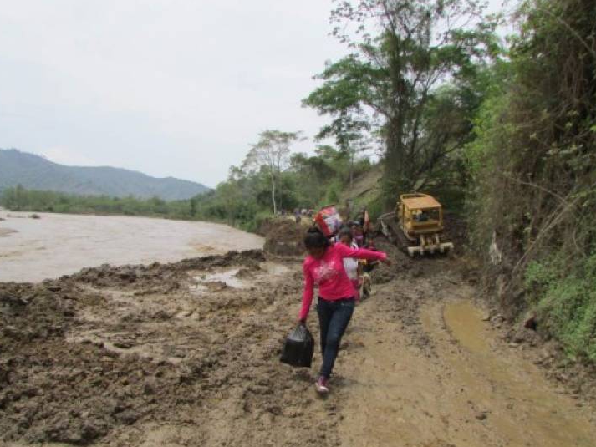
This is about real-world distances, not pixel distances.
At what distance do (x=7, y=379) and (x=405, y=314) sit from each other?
20.5 ft

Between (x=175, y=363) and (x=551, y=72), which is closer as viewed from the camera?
(x=175, y=363)

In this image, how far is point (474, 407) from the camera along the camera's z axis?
4313 millimetres

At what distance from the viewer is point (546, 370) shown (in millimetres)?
5249

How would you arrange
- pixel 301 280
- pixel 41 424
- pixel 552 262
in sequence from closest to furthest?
1. pixel 41 424
2. pixel 552 262
3. pixel 301 280

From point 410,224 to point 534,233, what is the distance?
5.84 m

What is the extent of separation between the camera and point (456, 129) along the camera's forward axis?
19055 millimetres

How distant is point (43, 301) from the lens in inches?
330

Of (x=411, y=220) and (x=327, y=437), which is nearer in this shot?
(x=327, y=437)

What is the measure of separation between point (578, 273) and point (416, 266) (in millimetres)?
6851

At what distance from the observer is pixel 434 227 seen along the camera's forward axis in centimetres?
1361

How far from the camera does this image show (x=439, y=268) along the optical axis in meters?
12.5

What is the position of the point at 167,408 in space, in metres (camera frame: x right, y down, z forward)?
(-1.27, 1.80, 4.02)

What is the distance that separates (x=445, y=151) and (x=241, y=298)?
13508mm

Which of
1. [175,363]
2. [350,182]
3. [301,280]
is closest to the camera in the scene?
[175,363]

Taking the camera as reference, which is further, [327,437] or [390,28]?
[390,28]

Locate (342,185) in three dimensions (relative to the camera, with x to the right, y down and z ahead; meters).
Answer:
(4.10, -3.56, 38.43)

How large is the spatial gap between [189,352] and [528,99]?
25.0 feet

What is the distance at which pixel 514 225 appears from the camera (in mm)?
8261

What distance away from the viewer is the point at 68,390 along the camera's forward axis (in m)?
4.27

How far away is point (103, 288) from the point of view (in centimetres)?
1113

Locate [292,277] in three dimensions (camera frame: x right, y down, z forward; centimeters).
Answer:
(-19, 176, 1343)

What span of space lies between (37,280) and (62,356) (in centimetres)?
1104
